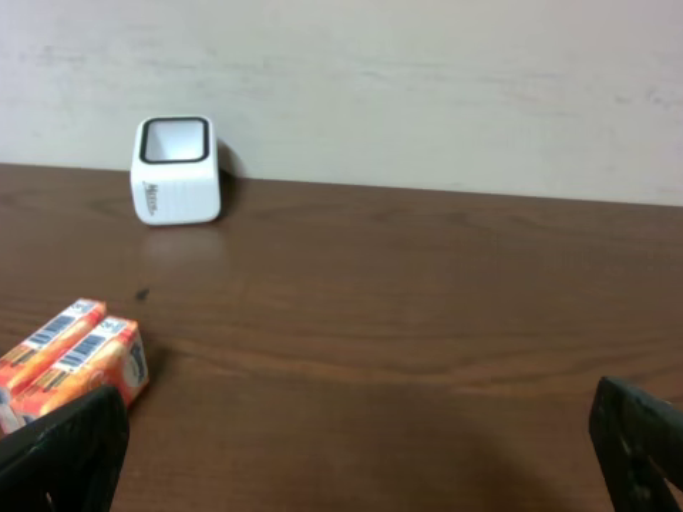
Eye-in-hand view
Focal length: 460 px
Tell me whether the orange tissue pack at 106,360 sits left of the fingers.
yes
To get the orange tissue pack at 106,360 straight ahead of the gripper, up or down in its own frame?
down
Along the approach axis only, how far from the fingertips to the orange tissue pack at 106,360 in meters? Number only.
0.138
